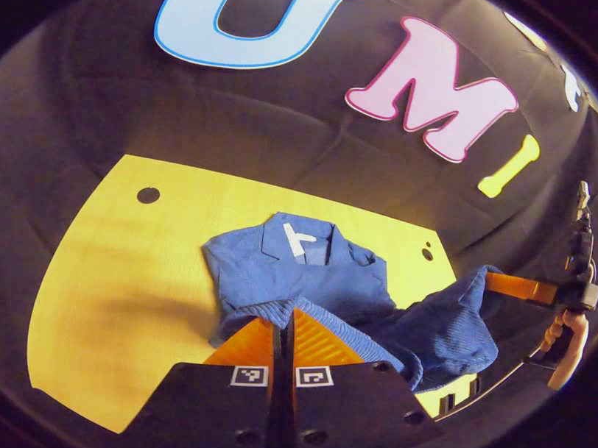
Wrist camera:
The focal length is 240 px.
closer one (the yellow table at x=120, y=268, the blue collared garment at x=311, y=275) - the yellow table
